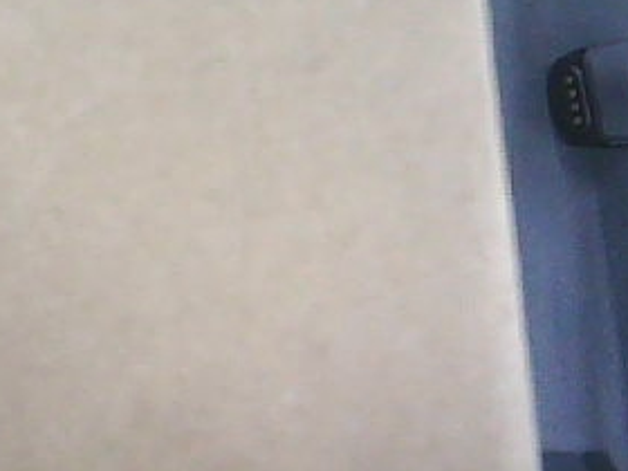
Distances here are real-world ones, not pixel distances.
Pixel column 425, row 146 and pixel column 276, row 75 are 1.1 cm apart.
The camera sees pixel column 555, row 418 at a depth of 48.4 cm.
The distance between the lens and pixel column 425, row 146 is 7.3 cm.
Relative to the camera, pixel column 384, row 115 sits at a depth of 7.3 cm.
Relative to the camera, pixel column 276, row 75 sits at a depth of 7.2 cm.
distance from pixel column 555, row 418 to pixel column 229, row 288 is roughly 43.2 cm
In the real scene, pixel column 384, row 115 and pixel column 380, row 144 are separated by 0.2 cm, point to point.
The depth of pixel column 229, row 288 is 7.2 cm.
